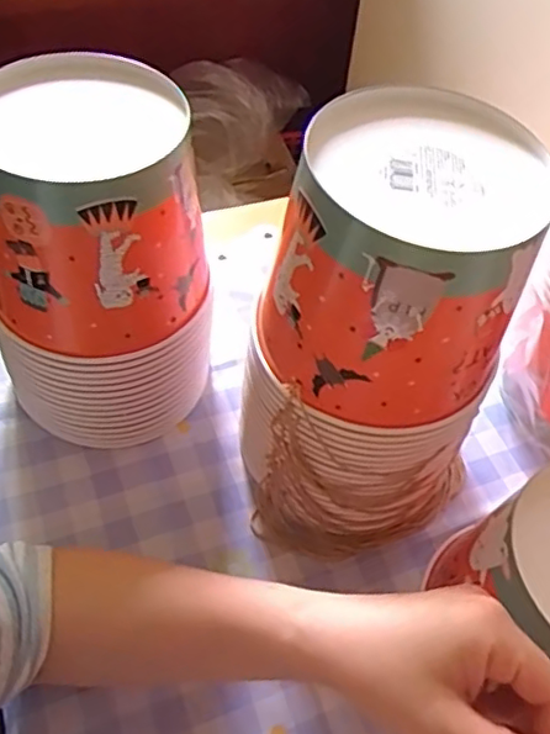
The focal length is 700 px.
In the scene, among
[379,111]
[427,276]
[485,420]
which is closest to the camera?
[427,276]

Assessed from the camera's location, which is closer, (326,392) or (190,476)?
(326,392)

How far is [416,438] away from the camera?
42.9cm

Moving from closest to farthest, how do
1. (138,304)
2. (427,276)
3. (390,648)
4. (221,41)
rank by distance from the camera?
1. (390,648)
2. (427,276)
3. (138,304)
4. (221,41)

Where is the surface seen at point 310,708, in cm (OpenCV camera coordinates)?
(2.2, 21.8, 45.2)

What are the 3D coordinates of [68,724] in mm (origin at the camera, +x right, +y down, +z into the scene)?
(-127, 219, 435)

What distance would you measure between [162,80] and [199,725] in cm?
40.1

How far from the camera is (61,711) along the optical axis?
43.9 cm

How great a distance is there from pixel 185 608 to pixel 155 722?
144mm

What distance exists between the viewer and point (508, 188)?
356 mm

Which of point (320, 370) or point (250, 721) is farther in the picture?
point (250, 721)

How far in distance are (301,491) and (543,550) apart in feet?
0.55

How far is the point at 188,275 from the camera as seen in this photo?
459 mm

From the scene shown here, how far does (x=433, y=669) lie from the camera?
0.28m

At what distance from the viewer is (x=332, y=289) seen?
352mm

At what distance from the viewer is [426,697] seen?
0.904 feet

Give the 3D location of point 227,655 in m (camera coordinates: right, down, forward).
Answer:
(-0.023, 0.139, 0.340)

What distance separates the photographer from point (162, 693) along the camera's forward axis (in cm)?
45.1

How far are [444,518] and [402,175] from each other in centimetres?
28.6

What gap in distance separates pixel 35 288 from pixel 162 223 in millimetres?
87

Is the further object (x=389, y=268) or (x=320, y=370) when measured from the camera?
(x=320, y=370)

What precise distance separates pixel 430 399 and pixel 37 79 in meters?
0.31

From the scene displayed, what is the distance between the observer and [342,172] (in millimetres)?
354
